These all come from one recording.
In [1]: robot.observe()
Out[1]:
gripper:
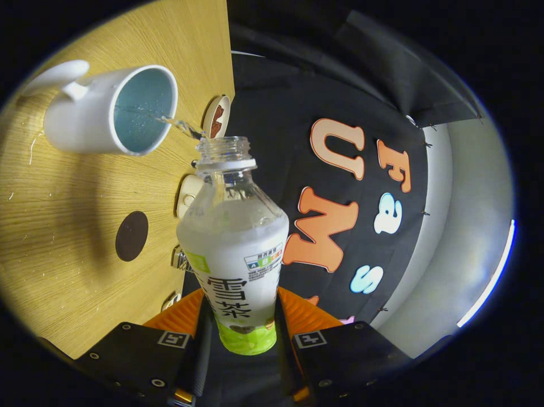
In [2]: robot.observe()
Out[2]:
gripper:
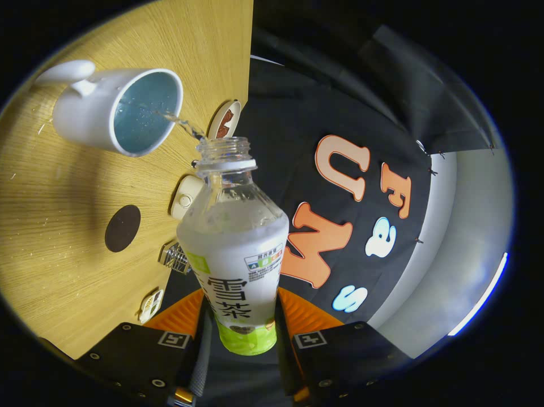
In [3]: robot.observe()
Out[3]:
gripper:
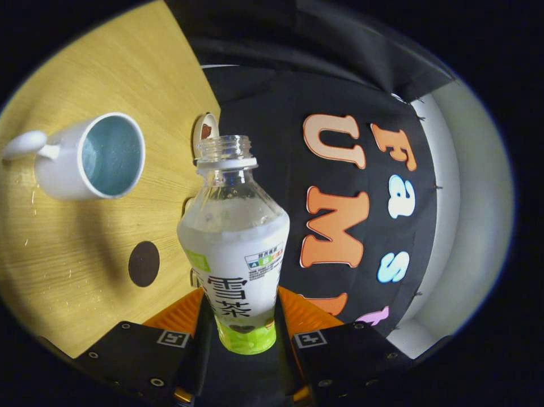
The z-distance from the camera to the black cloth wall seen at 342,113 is 81 cm.
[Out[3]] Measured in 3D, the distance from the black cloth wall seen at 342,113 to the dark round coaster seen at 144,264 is 106 cm.
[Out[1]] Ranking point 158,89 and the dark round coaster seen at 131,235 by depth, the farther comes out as the dark round coaster seen at 131,235.
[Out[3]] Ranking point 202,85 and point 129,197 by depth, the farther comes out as point 202,85.
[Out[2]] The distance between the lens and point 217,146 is 8 cm.
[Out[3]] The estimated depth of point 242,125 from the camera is 76 cm.
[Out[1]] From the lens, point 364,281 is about 82 cm away.
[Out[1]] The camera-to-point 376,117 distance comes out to 88 cm.
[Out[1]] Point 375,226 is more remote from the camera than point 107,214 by 64 cm.
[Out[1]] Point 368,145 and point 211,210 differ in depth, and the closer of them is point 211,210.
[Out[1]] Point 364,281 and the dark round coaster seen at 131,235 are 103 cm apart.
